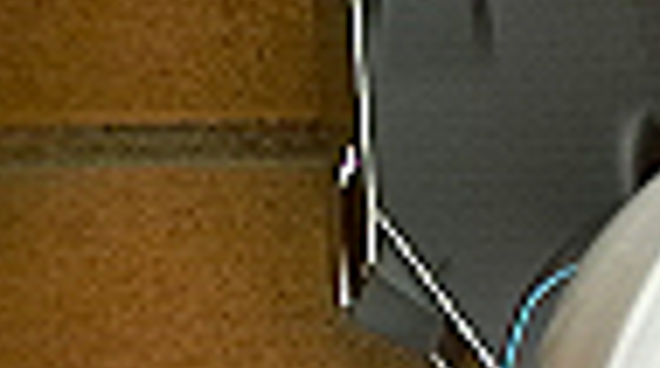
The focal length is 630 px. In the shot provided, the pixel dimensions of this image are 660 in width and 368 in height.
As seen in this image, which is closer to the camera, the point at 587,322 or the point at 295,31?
the point at 587,322

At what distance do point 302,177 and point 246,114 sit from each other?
9.5 centimetres

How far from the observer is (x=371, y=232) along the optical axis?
0.422m

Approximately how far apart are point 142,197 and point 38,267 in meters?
0.125

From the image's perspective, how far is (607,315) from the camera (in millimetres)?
136

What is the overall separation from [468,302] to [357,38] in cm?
20.1

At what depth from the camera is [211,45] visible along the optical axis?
2.428 feet

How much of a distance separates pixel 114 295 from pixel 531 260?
0.470m

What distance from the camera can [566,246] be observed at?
16.68 inches

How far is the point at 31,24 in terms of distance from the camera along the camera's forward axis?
0.740 m

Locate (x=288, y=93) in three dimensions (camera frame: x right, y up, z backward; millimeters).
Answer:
(-46, 104, -736)

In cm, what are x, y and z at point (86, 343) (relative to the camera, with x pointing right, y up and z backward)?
(-25.0, -16.7, -70.6)

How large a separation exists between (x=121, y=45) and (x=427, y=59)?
42.1 centimetres

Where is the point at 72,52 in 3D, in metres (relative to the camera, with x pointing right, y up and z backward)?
(-0.279, 0.146, -0.736)

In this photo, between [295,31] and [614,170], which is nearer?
[614,170]

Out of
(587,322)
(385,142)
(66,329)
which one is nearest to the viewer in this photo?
(587,322)

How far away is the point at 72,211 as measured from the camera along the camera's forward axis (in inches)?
28.40

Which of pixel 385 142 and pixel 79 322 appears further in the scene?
pixel 79 322

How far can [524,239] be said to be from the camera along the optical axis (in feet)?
1.391

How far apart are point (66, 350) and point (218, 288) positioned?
164mm

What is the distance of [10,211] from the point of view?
2.362 ft

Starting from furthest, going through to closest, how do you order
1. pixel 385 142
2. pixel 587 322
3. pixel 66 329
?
pixel 66 329 → pixel 385 142 → pixel 587 322

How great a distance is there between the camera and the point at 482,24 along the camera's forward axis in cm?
45.6
